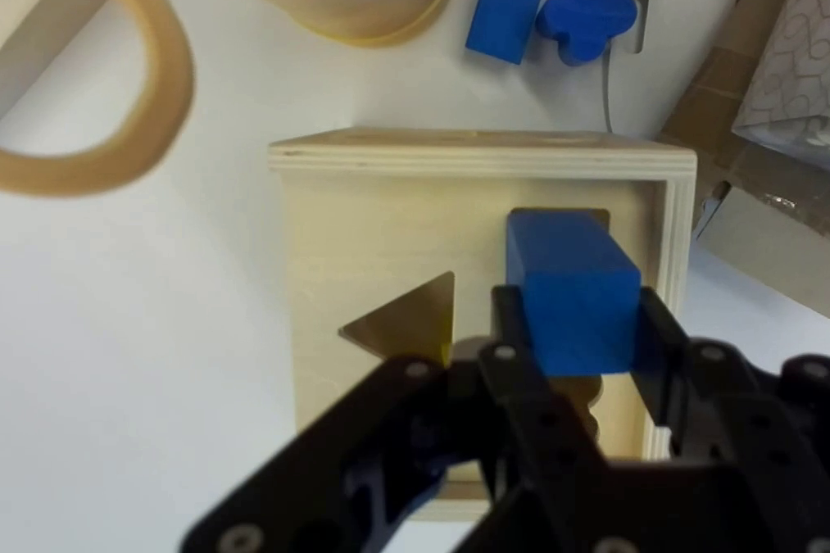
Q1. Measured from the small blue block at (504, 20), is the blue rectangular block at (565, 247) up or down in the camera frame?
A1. down

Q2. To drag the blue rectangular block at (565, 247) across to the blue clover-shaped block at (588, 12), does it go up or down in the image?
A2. up

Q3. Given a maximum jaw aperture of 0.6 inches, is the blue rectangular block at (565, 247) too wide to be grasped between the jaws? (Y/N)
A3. Y

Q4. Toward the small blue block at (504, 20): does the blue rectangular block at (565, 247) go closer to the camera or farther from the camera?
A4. farther

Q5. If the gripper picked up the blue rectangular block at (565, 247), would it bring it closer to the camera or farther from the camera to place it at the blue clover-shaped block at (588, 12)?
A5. farther

